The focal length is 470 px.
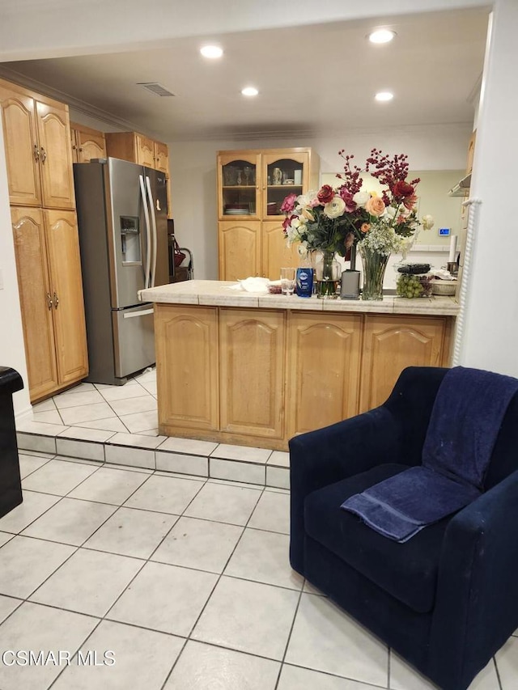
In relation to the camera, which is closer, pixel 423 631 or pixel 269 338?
pixel 423 631

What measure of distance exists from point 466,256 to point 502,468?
1.03 m

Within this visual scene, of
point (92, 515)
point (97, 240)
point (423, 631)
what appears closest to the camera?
point (423, 631)

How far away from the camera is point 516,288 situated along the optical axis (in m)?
2.18

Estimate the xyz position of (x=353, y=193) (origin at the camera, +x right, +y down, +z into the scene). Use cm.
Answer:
(47, -76, 237)

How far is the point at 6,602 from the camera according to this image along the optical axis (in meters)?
1.78

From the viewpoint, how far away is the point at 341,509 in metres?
1.63

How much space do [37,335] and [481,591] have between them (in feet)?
10.3

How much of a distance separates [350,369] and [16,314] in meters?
2.17

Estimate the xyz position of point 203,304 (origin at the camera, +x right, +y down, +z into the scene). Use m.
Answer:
(-0.32, -0.23, 2.69)

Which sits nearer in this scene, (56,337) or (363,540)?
(363,540)

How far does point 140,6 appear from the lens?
242 centimetres

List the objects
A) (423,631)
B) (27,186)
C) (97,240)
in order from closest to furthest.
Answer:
(423,631), (27,186), (97,240)

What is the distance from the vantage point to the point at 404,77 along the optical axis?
3.66m

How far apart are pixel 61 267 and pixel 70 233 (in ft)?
0.94

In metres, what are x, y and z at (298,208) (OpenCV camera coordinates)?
(0.21, -0.74, 2.55)

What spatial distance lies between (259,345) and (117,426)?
1.17 meters

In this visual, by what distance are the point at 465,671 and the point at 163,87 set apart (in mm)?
4275

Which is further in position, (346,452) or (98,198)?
(98,198)

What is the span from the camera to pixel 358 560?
5.01 ft

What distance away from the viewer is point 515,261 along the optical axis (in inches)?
84.9

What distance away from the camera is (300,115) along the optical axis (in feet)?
15.8

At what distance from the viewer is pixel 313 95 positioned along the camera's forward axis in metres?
4.14
